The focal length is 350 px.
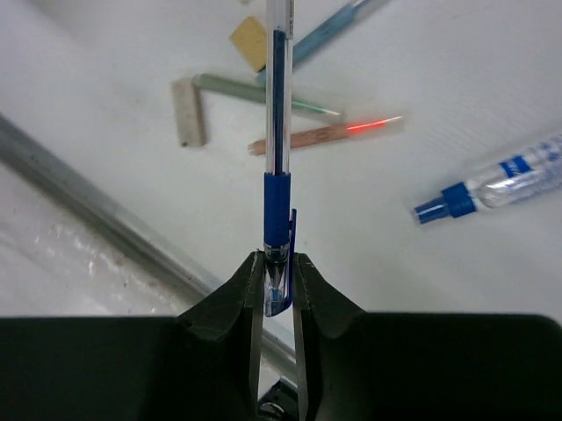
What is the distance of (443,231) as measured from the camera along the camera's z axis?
26.6 centimetres

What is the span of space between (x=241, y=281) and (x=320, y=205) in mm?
192

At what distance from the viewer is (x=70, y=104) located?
0.324 meters

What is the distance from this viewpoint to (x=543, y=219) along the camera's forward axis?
0.243 meters

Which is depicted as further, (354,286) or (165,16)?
(354,286)

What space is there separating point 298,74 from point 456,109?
0.113m

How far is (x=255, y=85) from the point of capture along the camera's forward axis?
268mm

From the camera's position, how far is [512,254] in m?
0.258

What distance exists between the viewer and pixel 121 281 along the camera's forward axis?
1.279 ft

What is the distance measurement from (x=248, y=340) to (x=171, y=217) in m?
0.275

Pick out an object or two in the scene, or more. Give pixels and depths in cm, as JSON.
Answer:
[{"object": "metal rail", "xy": [88, 193], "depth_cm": 35.8}, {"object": "blue pen", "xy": [277, 175], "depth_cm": 13.1}]

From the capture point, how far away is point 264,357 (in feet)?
1.209

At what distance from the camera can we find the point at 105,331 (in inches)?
1.32

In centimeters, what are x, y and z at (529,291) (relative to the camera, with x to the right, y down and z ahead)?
(19.4, 6.4, 26.4)

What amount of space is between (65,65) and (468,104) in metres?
0.336

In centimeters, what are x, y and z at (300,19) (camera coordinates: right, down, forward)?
(1.6, -13.4, 24.2)

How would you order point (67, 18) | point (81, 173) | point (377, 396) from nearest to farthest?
point (377, 396) < point (67, 18) < point (81, 173)

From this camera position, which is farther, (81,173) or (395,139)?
(81,173)
